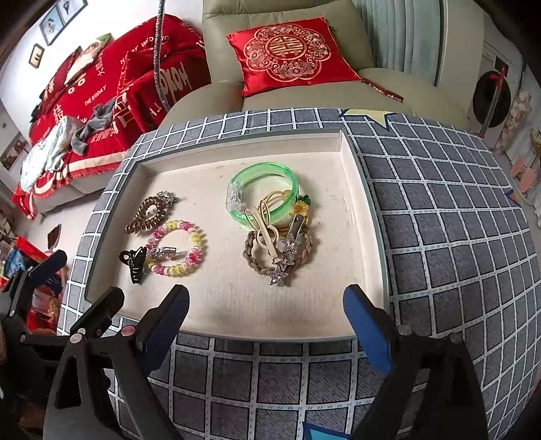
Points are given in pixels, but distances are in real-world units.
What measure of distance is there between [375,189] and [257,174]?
0.132 meters

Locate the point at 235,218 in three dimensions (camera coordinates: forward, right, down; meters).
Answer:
(0.195, -0.028, -0.012)

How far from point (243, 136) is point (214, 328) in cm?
20.7

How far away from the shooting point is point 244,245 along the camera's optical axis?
0.584ft

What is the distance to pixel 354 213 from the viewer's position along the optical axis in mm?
189

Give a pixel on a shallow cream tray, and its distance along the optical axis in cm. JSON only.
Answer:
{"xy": [358, 189], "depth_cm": 18.1}

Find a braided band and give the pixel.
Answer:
(250,254)

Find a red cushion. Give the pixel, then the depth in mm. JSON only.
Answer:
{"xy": [290, 54], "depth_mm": 515}

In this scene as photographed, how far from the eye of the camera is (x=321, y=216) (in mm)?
194

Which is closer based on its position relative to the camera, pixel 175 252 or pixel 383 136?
pixel 175 252

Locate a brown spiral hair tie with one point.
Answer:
[145, 215]

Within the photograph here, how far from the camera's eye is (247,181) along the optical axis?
0.225 metres

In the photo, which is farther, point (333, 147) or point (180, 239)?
point (333, 147)

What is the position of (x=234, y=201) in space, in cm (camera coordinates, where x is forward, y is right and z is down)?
(20.2, -3.0, -3.0)

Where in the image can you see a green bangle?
(262, 191)

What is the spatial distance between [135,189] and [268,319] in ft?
0.825

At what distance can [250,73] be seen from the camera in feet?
1.857

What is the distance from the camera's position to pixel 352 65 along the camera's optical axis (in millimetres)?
625

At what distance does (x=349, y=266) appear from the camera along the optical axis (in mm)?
166

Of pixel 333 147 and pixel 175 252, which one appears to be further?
pixel 333 147

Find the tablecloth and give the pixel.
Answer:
(456, 237)

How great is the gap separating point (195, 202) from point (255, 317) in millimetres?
144

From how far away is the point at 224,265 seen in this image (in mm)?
185
